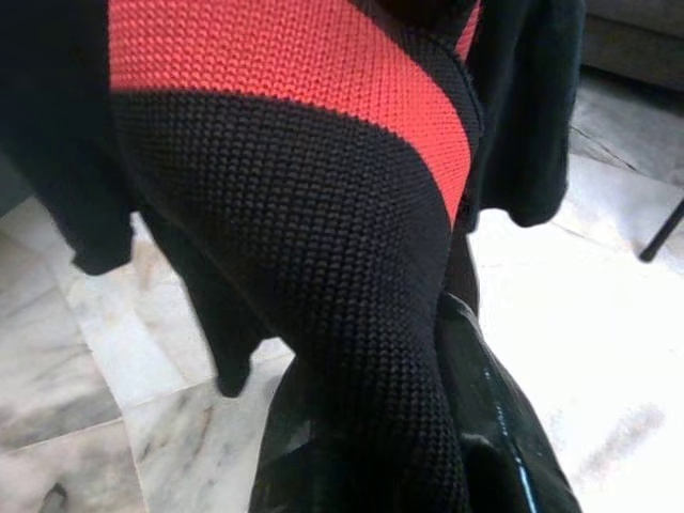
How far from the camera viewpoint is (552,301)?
834mm

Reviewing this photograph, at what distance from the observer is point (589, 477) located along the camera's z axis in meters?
0.664

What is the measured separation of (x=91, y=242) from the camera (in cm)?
32.5

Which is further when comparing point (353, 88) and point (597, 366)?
point (597, 366)

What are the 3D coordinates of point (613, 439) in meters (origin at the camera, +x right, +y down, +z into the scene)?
(0.431, 0.286, 0.694)

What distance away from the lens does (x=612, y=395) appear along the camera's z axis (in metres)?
0.732

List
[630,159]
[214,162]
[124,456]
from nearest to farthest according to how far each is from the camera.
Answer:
1. [214,162]
2. [124,456]
3. [630,159]

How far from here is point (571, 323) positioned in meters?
0.808

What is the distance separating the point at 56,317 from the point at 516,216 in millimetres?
894

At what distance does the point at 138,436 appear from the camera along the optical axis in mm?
732

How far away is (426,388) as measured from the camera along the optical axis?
0.187ft

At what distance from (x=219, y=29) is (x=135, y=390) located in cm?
84.8

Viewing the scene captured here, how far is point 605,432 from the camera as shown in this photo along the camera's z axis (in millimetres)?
701

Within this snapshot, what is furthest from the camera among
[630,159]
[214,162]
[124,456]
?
[630,159]

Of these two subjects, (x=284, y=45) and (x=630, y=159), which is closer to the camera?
(x=284, y=45)

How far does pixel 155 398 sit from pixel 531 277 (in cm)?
74.8

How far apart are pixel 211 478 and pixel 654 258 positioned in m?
0.939

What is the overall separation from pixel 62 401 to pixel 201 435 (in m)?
0.277

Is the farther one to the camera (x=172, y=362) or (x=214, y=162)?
(x=172, y=362)

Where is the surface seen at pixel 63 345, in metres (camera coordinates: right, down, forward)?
(-0.548, 0.164, 0.838)

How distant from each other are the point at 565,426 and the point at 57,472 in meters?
0.836

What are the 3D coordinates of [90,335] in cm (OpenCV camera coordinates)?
(-50.2, 14.5, 84.7)

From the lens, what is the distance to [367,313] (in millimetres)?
56
